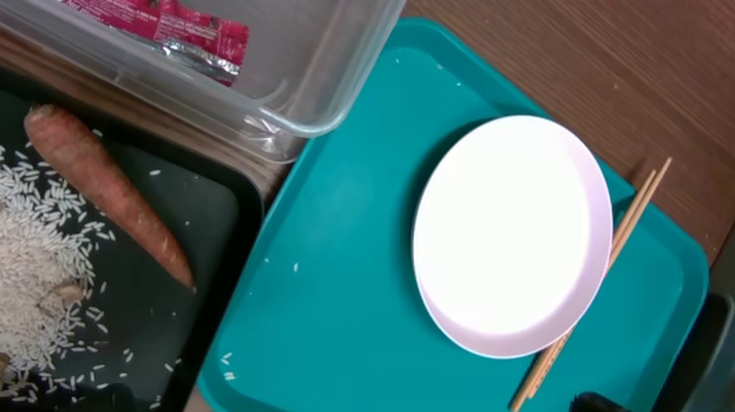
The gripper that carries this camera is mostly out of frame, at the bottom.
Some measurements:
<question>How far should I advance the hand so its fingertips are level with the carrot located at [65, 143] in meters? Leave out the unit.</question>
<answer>0.162</answer>
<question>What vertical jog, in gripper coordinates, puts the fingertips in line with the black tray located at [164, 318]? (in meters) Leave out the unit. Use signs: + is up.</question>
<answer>-0.091</answer>
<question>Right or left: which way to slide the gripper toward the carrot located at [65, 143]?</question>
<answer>left</answer>
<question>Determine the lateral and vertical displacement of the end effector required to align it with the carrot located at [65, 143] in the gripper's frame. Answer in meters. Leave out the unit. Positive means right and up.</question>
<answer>-0.151, 0.020</answer>
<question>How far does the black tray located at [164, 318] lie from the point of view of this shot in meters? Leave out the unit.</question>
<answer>0.284</answer>
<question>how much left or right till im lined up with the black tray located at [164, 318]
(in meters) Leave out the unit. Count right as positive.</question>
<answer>-0.121</answer>
